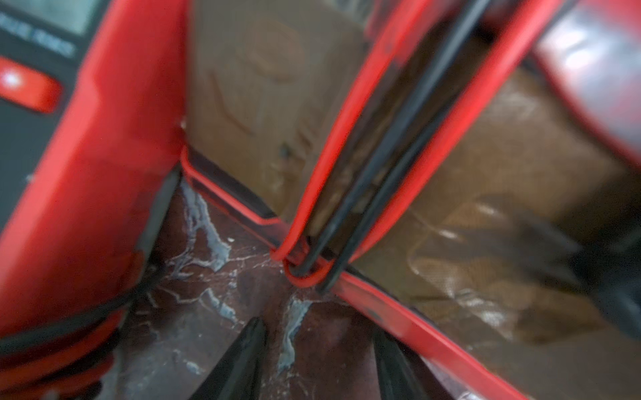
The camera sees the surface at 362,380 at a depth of 101 millimeters.
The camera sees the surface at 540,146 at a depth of 42 millimeters.
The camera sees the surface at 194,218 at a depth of 96 millimeters.
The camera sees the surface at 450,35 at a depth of 38 millimeters.
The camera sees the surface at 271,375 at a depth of 99 millimeters.
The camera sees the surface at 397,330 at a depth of 68 millimeters.
